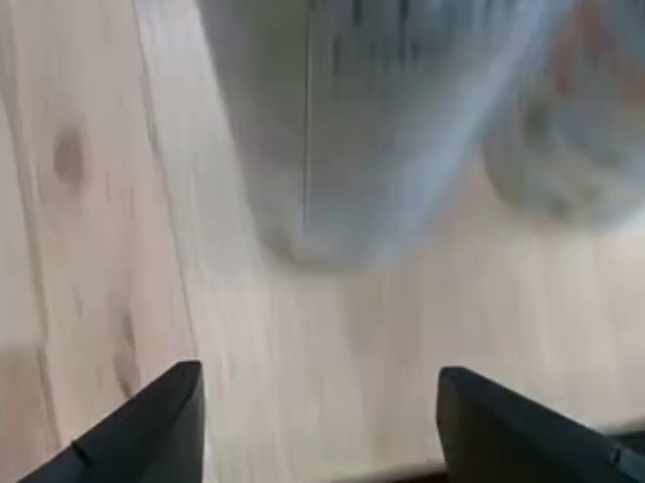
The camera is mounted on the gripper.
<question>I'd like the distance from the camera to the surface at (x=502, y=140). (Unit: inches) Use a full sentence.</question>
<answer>The depth of the surface at (x=502, y=140) is 7.9 inches.</answer>
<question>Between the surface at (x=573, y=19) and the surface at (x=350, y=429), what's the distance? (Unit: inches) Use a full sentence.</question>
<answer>The surface at (x=350, y=429) lies at a distance from the surface at (x=573, y=19) of about 4.8 inches.</answer>
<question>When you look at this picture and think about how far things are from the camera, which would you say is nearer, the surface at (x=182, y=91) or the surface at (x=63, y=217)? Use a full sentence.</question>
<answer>Depth-wise, of the surface at (x=182, y=91) and the surface at (x=63, y=217), the nearer is the surface at (x=182, y=91).</answer>
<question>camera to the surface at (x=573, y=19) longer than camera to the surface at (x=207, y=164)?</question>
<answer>No</answer>
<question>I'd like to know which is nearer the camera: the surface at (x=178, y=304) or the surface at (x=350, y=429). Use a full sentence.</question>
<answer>Measured from the camera, the closer of the surface at (x=178, y=304) and the surface at (x=350, y=429) is the surface at (x=350, y=429).</answer>
